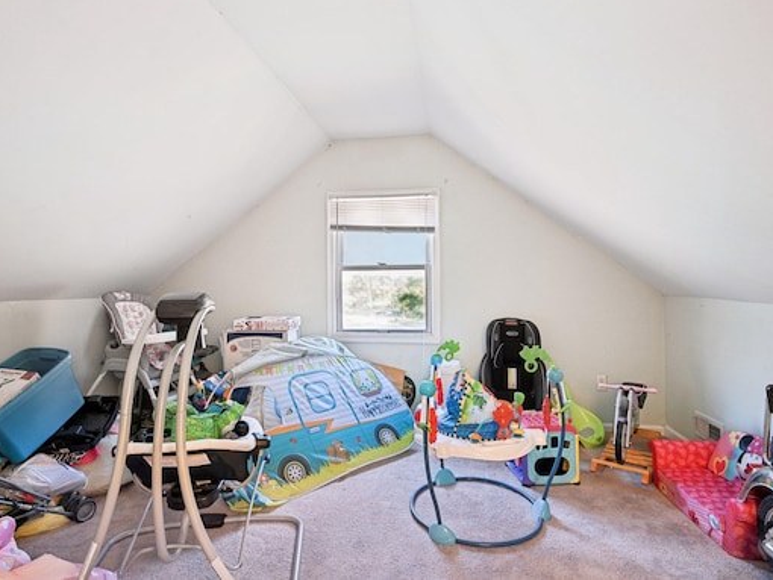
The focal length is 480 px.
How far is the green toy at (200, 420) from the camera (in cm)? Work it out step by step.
Opposite edges: (165, 415), (241, 417)
Actual size ≈ 34.6 cm
Size in pixels = √((241 − 165)² + (417 − 415)²) = 76 px
Distance = focal length × actual size ÷ size in pixels = 480 × 34.6 ÷ 76 = 218.5 cm
